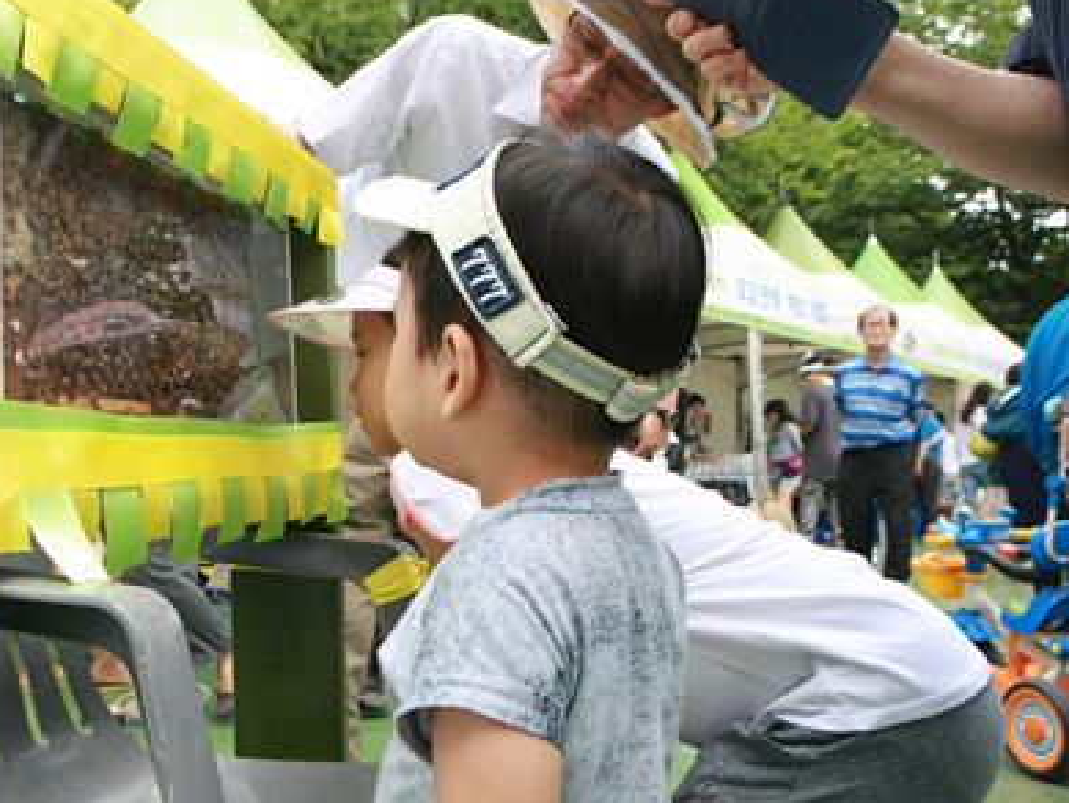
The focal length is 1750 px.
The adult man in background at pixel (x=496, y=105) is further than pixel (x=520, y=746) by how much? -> about 0.91 m
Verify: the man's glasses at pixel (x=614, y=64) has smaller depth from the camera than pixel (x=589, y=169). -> no
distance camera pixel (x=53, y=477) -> about 1.47 m
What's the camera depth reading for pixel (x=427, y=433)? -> about 1.42 m
